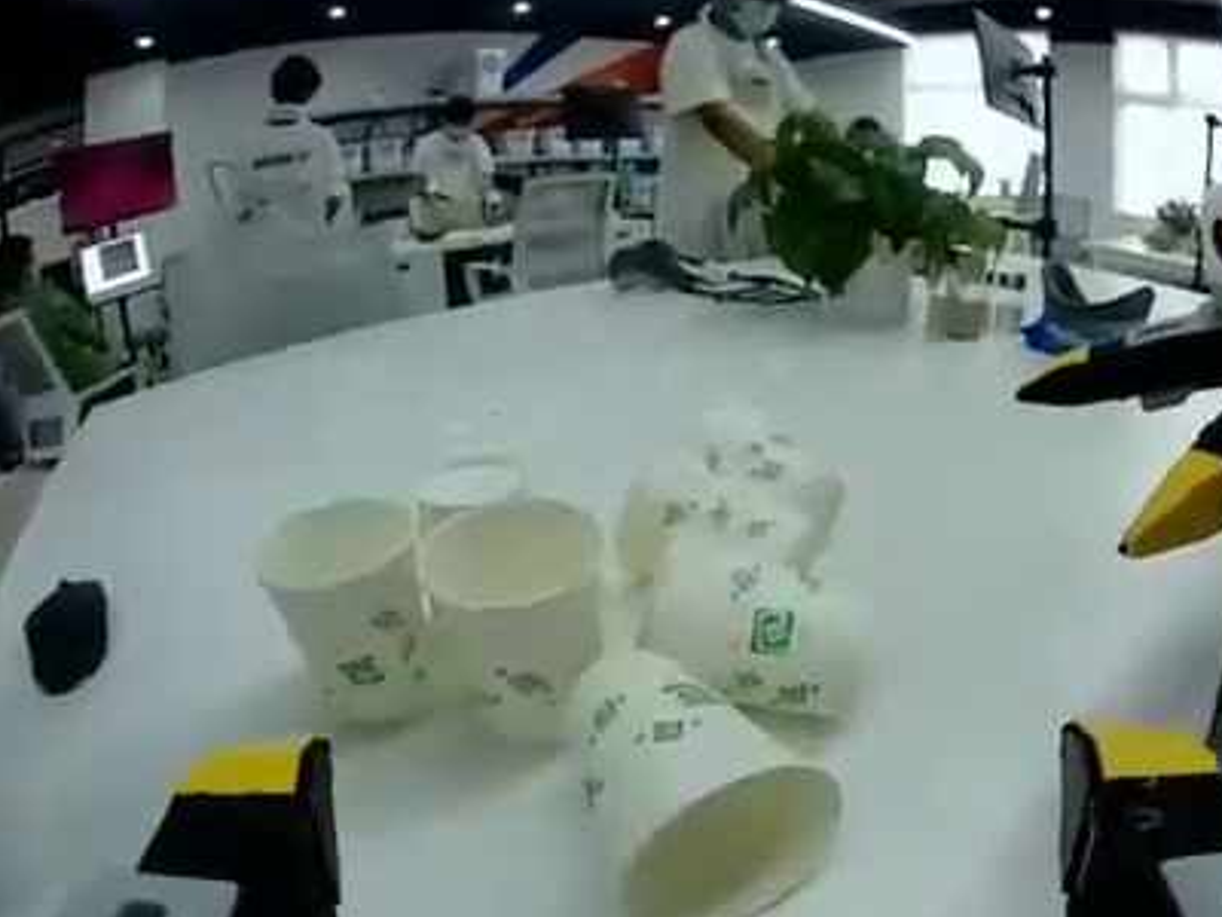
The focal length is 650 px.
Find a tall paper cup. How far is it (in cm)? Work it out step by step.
Location: (673, 499)
Edge pixels: (623, 518), (806, 510)
Apparent span = sqrt((806 - 623)**2 + (518 - 510)**2) = 183 px
True span ~ 9.1 cm
Distance = focal length * true span / apparent span = 650 * 9.1 / 183 = 32.3 cm
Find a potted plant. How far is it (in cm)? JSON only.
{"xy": [850, 212], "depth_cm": 79.6}
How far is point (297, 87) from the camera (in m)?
1.81
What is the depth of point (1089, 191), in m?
4.24
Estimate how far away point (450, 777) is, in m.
0.22
